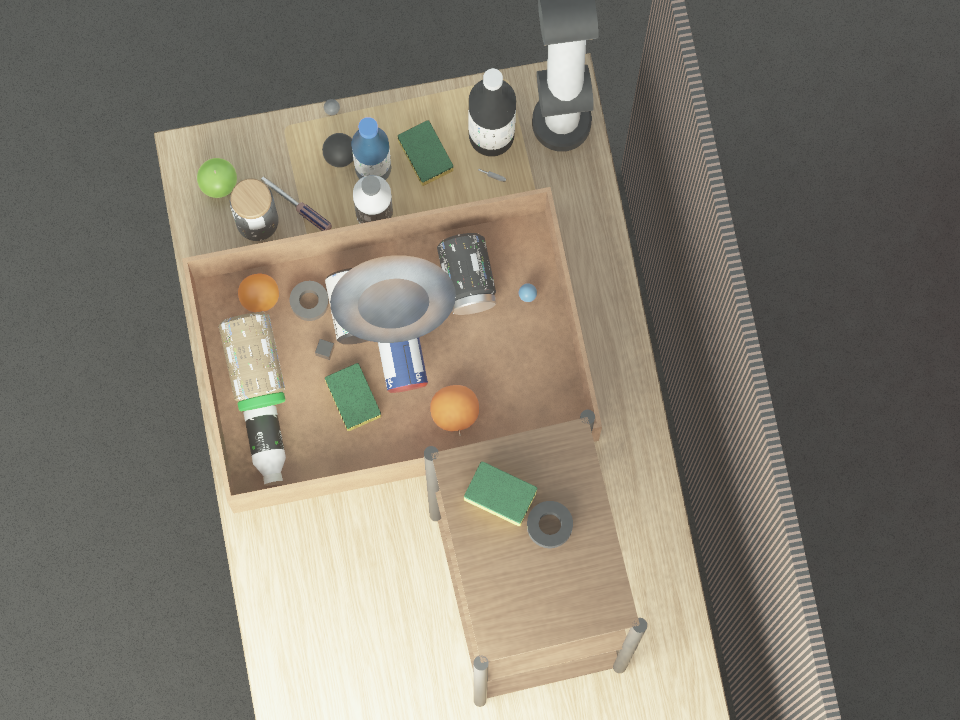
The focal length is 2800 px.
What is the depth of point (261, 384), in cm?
439.7
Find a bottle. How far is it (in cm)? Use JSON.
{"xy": [372, 199], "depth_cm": 445.6}
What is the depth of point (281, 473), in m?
4.503
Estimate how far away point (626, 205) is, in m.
5.418
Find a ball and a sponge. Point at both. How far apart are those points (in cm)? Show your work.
Ball: at (338, 150), depth ~ 456.3 cm
Sponge: at (425, 153), depth ~ 459.2 cm
Offset across the image ~ 14.1 cm
Depth offset = 459.2 - 456.3 = 2.9 cm
Total distance = sqrt(offset across the image**2 + depth offset**2) = sqrt(14.1**2 + 2.9**2) = 14.4 cm
